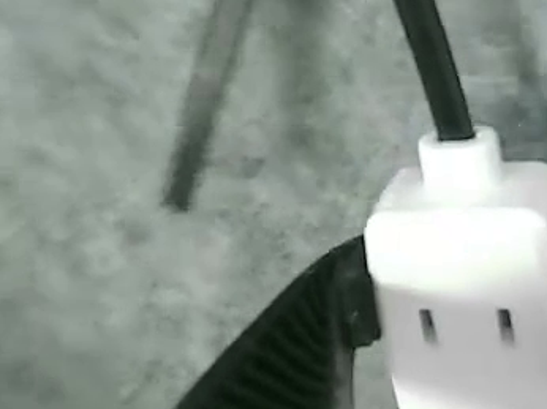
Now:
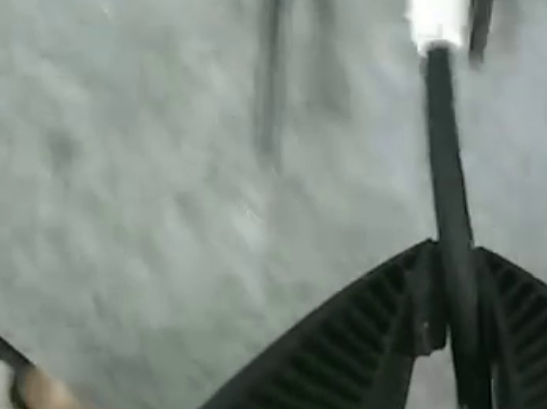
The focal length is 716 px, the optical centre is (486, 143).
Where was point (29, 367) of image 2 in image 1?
out of view
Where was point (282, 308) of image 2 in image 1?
hidden
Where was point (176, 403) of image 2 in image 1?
out of view
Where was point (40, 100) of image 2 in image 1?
out of view
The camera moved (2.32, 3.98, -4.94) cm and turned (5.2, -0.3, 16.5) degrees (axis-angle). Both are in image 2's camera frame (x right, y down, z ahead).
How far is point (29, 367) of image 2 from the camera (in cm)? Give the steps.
Same point in image 1: out of view, so can't triangulate
Depth by eye ~ 23.0 cm
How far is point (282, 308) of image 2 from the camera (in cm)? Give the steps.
Same point in image 1: hidden, so can't triangulate
Depth by eye ~ 22.0 cm
